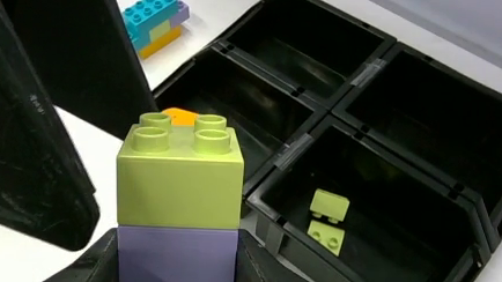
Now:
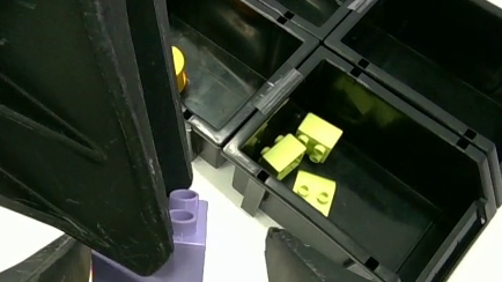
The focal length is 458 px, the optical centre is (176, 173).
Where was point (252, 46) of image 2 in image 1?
[271, 116]
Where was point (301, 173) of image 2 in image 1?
[313, 222]
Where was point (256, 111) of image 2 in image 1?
[274, 168]
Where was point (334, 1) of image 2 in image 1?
[341, 78]
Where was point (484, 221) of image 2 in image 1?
[480, 265]
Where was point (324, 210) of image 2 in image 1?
[335, 252]
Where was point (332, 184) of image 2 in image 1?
[341, 232]
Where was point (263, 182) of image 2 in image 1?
[281, 226]
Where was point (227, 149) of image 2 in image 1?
[250, 199]
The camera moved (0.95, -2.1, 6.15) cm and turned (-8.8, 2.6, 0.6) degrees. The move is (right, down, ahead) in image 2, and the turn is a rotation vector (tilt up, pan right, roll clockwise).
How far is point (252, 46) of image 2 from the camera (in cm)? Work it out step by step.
Same point in image 1: (271, 116)
Lens distortion: small
With the camera's turn undone = (271, 116) rotated by (8.8, -2.6, -0.6) degrees = (251, 42)
Disparity in y = 42 - 46 = -4 px, too small to triangulate
Depth: about 40.1 cm
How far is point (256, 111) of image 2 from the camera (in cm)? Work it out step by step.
Same point in image 1: (274, 168)
Lens distortion: small
With the camera's turn undone = (274, 168) rotated by (8.8, -2.6, -0.6) degrees = (253, 96)
Disparity in y = 96 - 111 = -15 px
Pixels from centre = 96 - 173 = -77 px
Depth = (focal length * move down - pixels from centre * move ahead) / disparity = (458 * (-2.1) - (-77) * 6.15) / (-15) = (-961.8 - (-473.55)) / (-15) = -488.25 / (-15) = 32.5 cm
